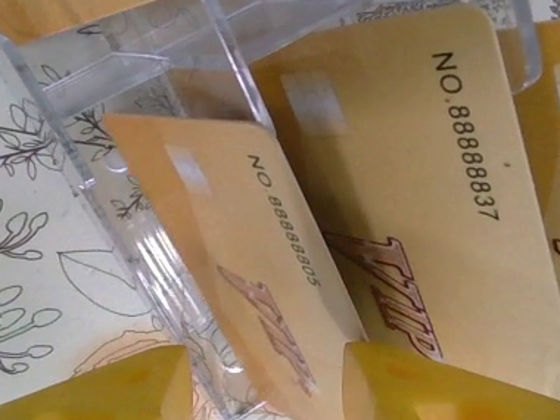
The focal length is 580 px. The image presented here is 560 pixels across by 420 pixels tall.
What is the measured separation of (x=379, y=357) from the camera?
0.281ft

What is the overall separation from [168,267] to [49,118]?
4.4 centimetres

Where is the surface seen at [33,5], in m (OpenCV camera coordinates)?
(-0.041, -0.034, 0.092)

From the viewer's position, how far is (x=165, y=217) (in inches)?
4.91

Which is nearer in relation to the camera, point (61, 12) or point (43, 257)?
point (61, 12)

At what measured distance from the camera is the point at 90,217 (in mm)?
124

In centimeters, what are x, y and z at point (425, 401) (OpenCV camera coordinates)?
(1.8, 2.3, 7.4)

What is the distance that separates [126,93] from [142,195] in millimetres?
23

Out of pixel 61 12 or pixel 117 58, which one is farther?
pixel 117 58

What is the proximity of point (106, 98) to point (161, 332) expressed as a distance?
0.06 m

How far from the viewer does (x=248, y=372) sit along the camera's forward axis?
0.15 meters

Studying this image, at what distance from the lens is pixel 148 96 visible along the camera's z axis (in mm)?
117

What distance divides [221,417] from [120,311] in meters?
0.04

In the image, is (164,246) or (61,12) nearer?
(61,12)

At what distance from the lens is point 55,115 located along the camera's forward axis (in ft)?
0.37

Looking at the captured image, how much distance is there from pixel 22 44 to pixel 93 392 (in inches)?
2.65

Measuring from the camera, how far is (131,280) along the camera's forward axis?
0.13 m

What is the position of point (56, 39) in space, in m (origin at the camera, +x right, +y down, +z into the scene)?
(-0.044, -0.033, 0.108)

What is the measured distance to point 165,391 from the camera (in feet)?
0.25

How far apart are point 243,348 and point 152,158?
5.5cm

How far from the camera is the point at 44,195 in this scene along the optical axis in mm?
119
